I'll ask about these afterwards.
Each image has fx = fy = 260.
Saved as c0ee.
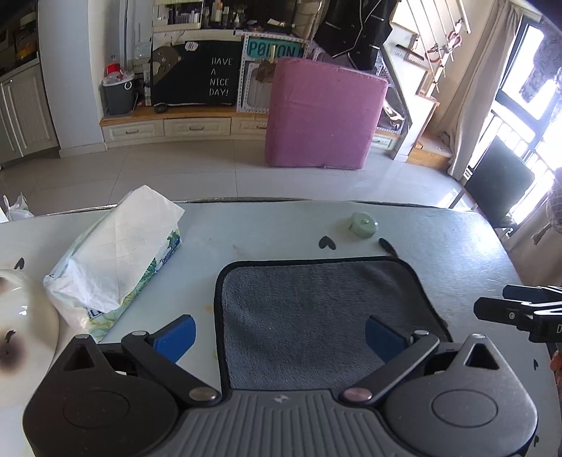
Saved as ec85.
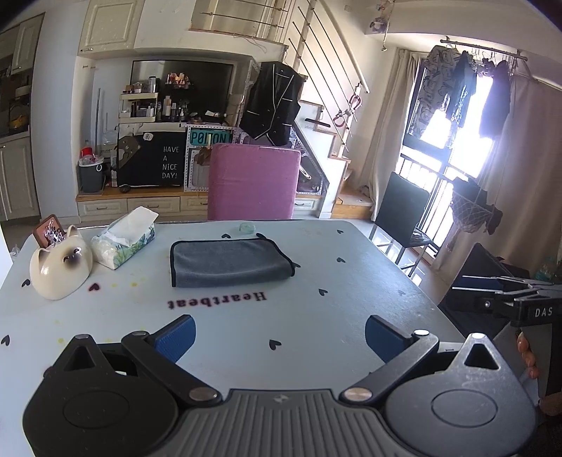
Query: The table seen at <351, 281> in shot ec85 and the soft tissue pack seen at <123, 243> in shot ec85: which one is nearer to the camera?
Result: The soft tissue pack.
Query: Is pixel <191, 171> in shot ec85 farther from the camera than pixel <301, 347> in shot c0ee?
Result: Yes.
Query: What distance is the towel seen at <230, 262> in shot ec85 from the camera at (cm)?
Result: About 65.2 centimeters.
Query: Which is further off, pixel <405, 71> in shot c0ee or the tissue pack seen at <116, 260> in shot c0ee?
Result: Pixel <405, 71> in shot c0ee.
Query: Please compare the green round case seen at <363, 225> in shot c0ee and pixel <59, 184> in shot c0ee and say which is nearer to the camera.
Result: The green round case seen at <363, 225> in shot c0ee.
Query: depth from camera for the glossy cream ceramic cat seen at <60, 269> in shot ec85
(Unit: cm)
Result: About 40.4 centimeters.
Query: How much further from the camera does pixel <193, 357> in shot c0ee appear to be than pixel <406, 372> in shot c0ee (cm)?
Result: About 19.3 centimeters.
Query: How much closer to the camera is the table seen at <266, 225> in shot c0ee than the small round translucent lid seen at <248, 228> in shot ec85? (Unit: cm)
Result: 42.0 centimeters.
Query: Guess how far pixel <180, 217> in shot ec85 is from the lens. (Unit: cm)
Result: About 220.2 centimeters.
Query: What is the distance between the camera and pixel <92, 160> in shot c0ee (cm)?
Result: About 146.1 centimeters.
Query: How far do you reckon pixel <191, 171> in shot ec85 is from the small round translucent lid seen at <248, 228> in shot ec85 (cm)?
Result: About 151.8 centimeters.
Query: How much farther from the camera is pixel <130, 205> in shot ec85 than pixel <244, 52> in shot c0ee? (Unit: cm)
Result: 73.7 centimeters.
